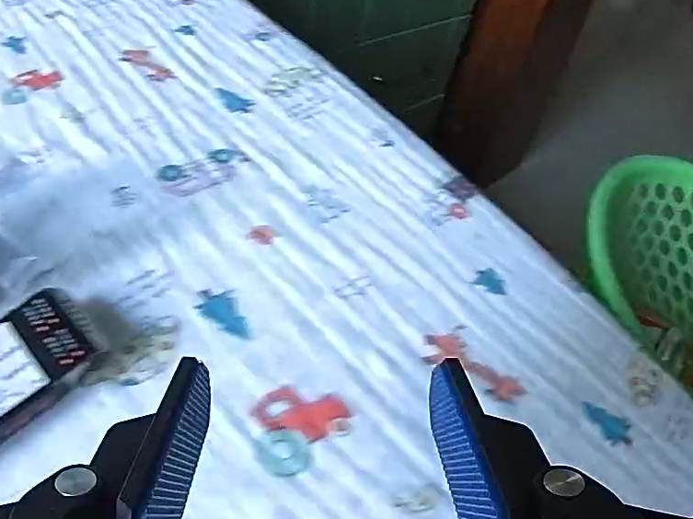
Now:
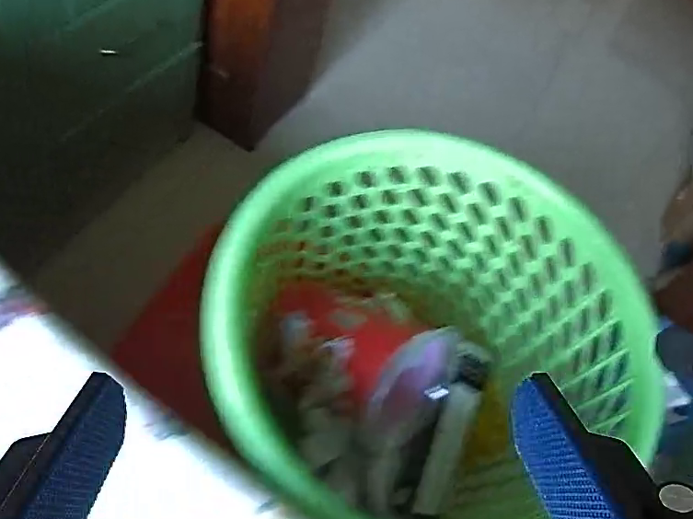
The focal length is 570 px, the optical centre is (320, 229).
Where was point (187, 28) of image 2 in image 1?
[440, 77]
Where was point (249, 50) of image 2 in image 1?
[487, 111]
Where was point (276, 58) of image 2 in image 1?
[506, 124]
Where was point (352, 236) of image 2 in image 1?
[634, 238]
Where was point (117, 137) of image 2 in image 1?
hidden
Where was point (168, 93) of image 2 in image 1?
hidden
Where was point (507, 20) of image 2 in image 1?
out of view
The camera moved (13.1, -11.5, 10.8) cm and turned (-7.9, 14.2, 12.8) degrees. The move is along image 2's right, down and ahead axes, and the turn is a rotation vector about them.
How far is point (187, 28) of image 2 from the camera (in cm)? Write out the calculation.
In image 1: (440, 77)
Lens distortion: too large to triangulate
Estimated depth ≈ 103.9 cm
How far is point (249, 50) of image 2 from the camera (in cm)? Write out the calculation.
In image 1: (487, 111)
Lens distortion: too large to triangulate
Estimated depth ≈ 113.6 cm
